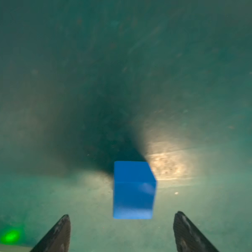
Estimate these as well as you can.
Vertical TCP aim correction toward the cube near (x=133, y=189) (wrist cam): up
